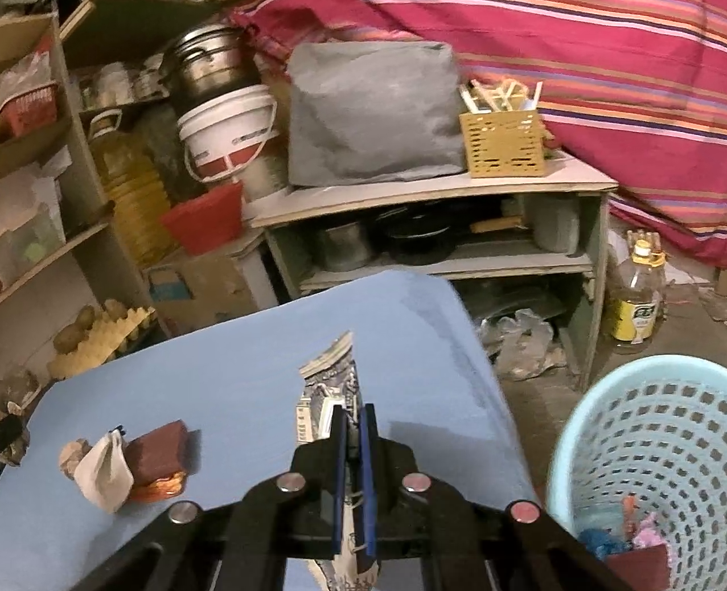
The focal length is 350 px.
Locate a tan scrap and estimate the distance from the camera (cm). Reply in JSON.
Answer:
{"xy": [70, 452], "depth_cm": 25.5}

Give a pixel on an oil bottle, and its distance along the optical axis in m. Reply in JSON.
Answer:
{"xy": [637, 296], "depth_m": 0.767}

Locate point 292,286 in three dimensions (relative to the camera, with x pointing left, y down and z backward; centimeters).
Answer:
(17.5, -2.3, -85.3)

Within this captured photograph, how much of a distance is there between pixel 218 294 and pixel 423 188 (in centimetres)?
49.9

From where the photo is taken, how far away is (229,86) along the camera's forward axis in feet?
2.574

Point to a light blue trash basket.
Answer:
(691, 461)

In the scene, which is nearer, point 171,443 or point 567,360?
point 171,443

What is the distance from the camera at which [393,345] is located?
36.0 cm

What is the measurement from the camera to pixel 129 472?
236 millimetres

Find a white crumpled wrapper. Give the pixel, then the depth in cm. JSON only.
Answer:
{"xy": [102, 475], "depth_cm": 22.5}

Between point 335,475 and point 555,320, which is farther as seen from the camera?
point 555,320

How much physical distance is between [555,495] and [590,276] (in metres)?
0.647

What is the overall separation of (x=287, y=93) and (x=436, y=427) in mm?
1054

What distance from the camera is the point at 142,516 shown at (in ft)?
0.732

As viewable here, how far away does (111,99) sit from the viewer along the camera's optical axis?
722mm

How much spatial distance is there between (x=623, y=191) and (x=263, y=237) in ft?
3.471

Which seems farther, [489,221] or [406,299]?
[489,221]

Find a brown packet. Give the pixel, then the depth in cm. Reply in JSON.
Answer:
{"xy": [158, 450], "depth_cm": 26.7}

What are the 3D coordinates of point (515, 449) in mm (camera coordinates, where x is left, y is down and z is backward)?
(-116, 113, -227)

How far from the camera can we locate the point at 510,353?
86.1 centimetres

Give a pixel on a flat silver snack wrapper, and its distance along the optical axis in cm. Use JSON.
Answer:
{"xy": [329, 387], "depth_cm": 14.7}

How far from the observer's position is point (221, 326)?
482mm

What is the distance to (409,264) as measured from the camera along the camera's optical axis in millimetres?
827
